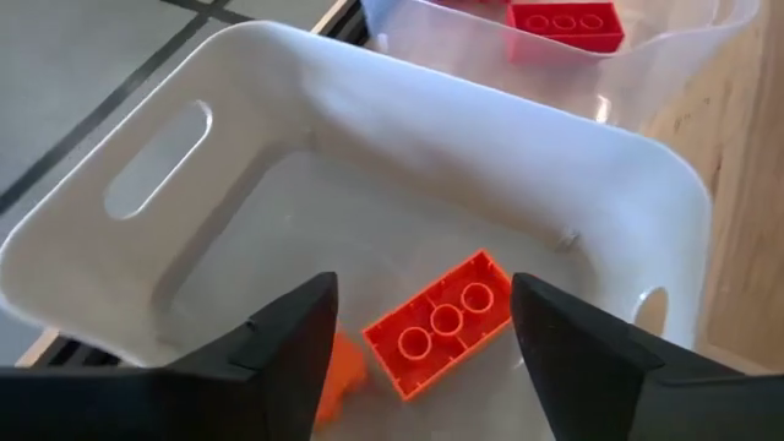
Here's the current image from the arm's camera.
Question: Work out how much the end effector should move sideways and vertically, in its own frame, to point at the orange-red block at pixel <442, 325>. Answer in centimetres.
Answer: right by 0.9cm; down by 4.0cm

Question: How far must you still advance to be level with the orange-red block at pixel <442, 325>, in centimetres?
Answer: 4.3cm

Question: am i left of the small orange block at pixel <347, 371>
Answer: no

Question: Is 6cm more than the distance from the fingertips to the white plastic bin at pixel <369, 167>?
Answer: no

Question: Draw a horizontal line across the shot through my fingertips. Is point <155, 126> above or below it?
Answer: above

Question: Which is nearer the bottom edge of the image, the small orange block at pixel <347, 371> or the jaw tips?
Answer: the small orange block at pixel <347, 371>

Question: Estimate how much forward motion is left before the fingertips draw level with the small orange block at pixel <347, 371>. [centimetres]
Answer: 4.0cm

